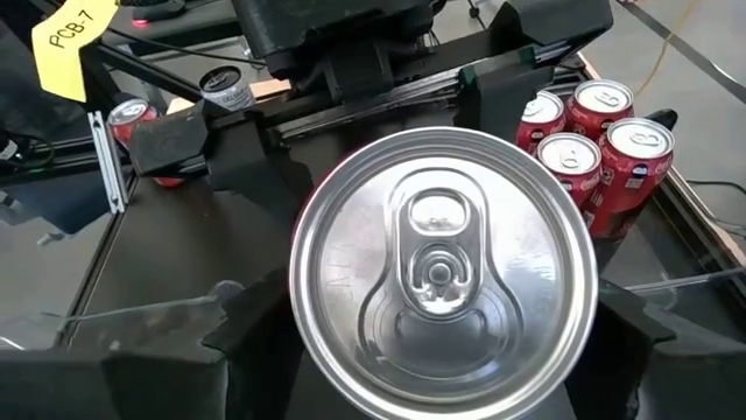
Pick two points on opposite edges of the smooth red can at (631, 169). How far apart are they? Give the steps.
Actual size ≈ 12.8 cm
Edges: (616, 236), (643, 119)
Size in the image = √((643 - 616)² + (236 - 119)²) = 120 px
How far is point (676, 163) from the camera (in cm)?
151.5
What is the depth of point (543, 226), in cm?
7.9
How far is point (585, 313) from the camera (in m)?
0.073
